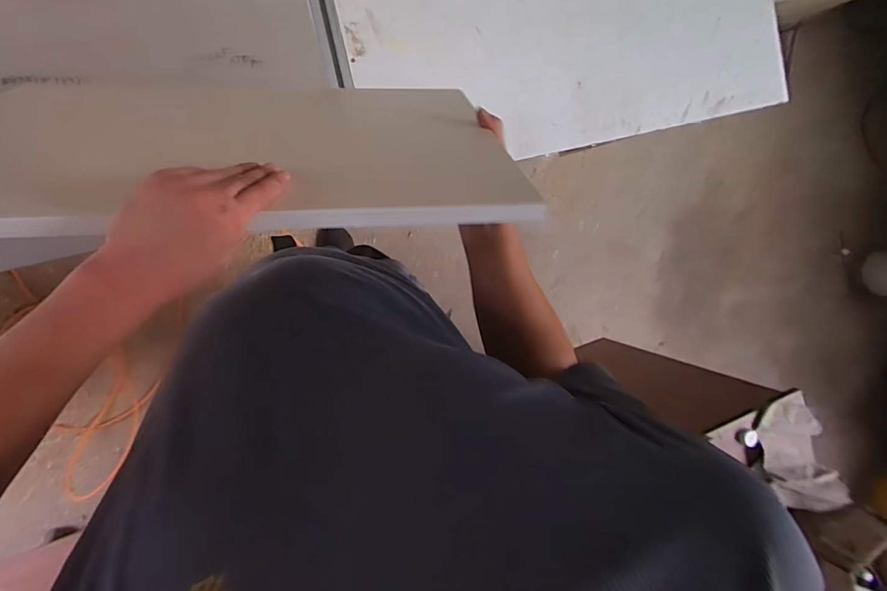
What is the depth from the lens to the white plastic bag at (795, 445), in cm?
107.8
